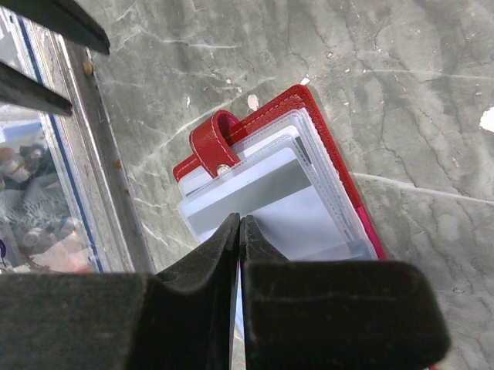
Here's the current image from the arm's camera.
Q: If we only count the gripper's forward direction, how far is the open dark-red folding card holder near (212, 147) from the fingertips?
A: Around 2.4 centimeters forward.
Q: How far left/right must the TCP travel to sit in line with the open dark-red folding card holder near (212, 147)?
A: Roughly 1.6 centimeters to the left.
